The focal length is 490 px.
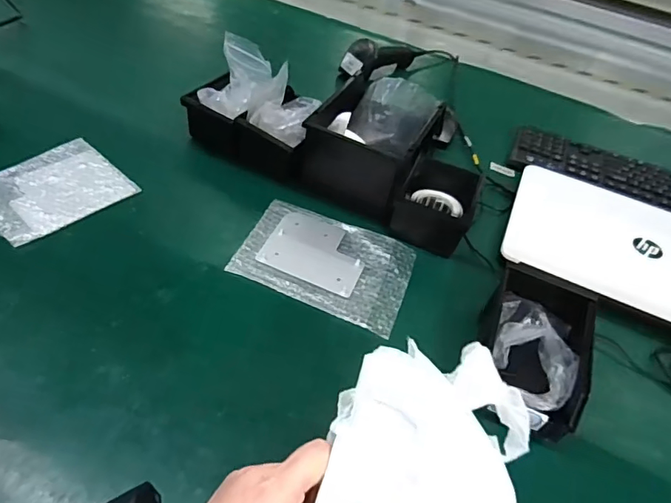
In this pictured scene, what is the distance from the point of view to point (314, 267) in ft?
2.12

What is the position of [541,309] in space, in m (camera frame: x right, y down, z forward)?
(0.240, 0.068, 0.595)

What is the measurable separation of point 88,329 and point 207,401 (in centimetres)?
17.2

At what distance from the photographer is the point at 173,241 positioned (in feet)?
2.08

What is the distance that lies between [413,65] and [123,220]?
0.72 meters

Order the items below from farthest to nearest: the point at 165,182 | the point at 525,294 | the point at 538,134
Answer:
the point at 538,134 > the point at 165,182 > the point at 525,294

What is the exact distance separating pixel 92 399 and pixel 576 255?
650 mm

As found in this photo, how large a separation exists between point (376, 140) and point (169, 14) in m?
0.69

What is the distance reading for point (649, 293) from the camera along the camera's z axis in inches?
27.04

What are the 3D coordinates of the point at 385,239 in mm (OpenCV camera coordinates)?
(69, -17, 695)

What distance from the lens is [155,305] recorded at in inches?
22.53

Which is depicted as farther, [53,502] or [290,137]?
[290,137]

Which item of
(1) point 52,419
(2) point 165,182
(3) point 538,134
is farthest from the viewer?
(3) point 538,134

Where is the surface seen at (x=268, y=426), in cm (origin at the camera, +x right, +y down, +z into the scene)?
(-7.0, 18.1, 50.0)

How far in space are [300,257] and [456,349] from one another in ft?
0.74

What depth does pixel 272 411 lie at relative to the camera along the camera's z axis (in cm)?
51.2

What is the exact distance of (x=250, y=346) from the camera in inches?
21.91

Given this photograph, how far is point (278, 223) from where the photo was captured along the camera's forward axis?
2.257 feet

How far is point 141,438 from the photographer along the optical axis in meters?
0.46

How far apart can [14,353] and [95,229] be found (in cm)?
18.9

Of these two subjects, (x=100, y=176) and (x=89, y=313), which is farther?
(x=100, y=176)

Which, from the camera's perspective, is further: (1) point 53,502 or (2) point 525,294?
(2) point 525,294

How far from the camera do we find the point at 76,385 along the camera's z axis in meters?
0.49
